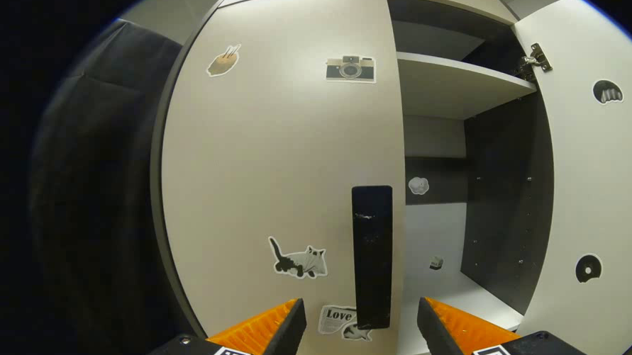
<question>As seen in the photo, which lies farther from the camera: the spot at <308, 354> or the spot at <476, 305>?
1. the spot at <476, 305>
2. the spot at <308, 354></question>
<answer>1</answer>
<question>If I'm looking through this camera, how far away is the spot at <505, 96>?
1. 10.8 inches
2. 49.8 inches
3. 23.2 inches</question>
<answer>1</answer>
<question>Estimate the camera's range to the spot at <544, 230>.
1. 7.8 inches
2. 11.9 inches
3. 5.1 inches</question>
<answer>1</answer>
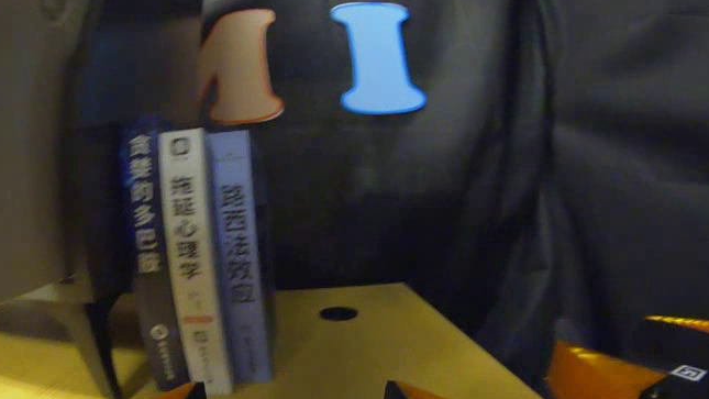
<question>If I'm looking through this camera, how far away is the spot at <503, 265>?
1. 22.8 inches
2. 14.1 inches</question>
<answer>1</answer>
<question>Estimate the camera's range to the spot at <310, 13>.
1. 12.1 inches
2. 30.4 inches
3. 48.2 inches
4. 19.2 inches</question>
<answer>4</answer>
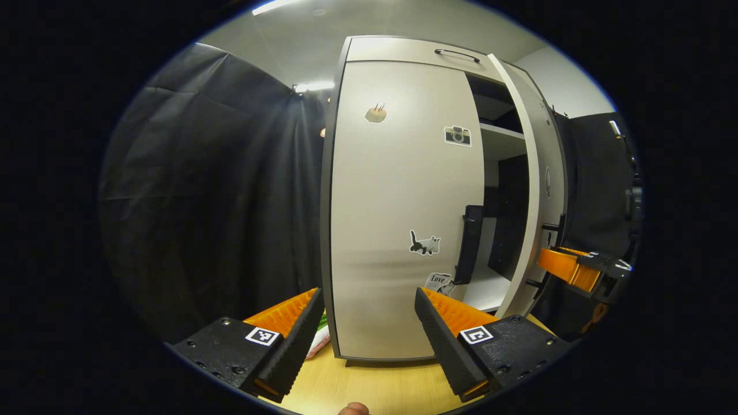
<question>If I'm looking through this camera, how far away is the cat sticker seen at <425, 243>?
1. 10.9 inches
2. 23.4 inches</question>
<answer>1</answer>
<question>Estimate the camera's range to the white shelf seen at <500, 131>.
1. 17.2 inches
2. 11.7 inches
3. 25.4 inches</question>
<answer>2</answer>
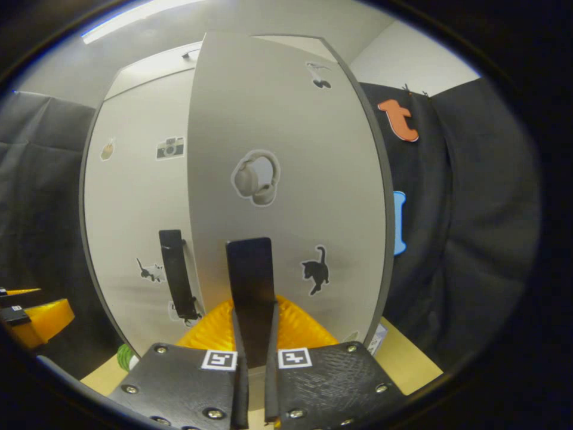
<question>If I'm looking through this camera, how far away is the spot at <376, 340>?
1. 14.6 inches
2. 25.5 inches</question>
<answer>1</answer>
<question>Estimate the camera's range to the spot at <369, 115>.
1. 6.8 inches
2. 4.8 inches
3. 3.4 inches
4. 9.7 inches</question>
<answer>4</answer>
